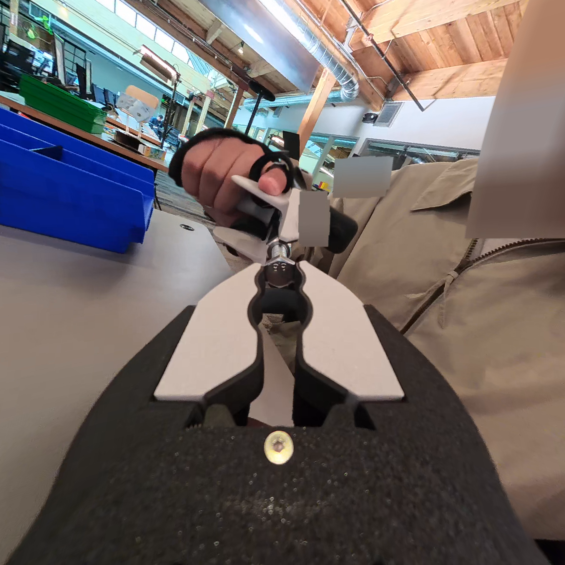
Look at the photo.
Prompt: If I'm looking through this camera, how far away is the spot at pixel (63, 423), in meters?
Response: About 0.153 meters.

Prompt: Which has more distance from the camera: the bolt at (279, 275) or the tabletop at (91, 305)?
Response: The tabletop.

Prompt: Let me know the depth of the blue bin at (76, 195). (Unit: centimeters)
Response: About 29.6 centimeters.

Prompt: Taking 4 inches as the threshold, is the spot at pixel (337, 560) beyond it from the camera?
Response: No.

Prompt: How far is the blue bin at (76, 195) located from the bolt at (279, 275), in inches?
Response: About 12.6 inches.

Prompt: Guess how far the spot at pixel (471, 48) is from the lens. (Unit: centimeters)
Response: About 289.1 centimeters.

